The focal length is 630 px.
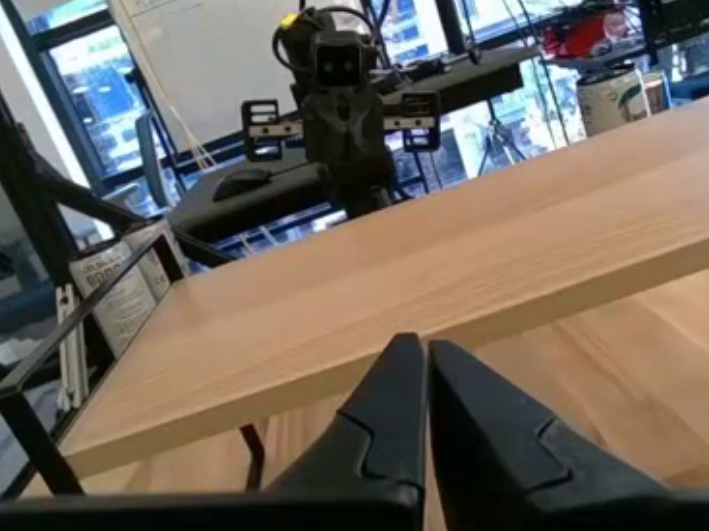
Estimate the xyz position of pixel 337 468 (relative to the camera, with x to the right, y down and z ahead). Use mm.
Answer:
(-2, 20, 62)

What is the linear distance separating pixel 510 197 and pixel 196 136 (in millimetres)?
3269

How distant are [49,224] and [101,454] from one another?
563mm

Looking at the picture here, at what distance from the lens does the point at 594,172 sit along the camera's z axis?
33.2 cm

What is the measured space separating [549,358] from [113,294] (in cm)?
41.1

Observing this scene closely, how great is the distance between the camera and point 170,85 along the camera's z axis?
3335 millimetres

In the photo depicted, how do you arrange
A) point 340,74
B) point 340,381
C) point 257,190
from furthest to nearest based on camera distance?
point 257,190 → point 340,74 → point 340,381

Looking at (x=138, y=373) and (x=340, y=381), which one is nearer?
(x=340, y=381)

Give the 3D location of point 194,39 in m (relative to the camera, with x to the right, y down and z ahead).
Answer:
(-0.835, -1.184, 3.286)

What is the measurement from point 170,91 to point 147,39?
0.945ft

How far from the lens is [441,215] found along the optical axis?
0.359 metres

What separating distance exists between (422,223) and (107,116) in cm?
365.6

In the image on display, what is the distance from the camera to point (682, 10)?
214.0cm

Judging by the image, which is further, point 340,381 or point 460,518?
point 340,381

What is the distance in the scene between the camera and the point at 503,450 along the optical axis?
6.6cm

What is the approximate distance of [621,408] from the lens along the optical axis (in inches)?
14.91

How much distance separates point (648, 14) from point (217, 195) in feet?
5.859

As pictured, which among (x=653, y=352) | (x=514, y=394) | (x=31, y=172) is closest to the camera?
(x=514, y=394)

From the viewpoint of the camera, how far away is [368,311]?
0.886 ft

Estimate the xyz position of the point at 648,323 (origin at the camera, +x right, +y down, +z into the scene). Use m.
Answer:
(0.216, 0.042, 0.451)

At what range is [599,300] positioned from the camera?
228 millimetres

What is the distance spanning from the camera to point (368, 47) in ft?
1.992

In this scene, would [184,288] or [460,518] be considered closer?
[460,518]
